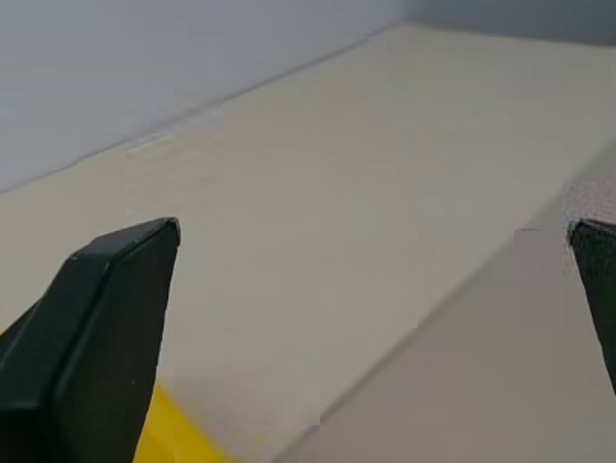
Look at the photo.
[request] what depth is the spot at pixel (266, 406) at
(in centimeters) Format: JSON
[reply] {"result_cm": 28.7}
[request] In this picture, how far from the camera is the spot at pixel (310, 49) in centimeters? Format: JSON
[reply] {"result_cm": 71.5}
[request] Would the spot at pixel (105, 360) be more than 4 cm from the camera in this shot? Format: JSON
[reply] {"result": true}
